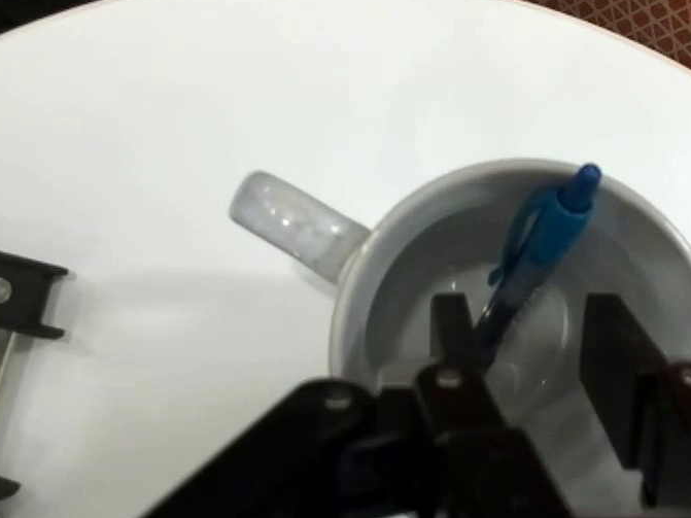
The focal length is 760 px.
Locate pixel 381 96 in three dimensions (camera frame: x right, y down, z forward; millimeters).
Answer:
(14, -63, 290)

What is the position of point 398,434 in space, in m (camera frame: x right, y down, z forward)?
(0.008, 0.028, 0.119)

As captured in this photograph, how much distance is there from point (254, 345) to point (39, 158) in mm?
109

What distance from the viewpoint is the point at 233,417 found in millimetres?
283

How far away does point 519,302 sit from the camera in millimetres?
190

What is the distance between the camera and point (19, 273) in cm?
27.6

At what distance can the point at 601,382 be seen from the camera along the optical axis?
0.152 meters

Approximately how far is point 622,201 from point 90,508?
22.1 cm

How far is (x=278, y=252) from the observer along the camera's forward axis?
0.287 meters

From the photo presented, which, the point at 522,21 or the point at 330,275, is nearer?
the point at 330,275

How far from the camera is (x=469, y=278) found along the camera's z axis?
203 millimetres

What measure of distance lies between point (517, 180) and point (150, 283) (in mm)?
167

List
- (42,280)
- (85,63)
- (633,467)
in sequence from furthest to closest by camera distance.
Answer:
(85,63) → (42,280) → (633,467)

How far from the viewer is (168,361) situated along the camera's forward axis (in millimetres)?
286

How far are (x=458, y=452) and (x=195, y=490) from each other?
3.5cm

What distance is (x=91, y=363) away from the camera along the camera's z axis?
0.288 m

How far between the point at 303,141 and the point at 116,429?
0.128 meters

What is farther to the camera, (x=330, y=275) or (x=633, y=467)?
(x=330, y=275)

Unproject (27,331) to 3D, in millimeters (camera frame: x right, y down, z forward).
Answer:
(-112, 25, 273)

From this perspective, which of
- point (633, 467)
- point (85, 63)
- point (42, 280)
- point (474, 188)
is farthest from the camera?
point (85, 63)

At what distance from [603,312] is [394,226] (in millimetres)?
47

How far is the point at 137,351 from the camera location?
0.941 ft

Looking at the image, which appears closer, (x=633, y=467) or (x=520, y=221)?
(x=633, y=467)
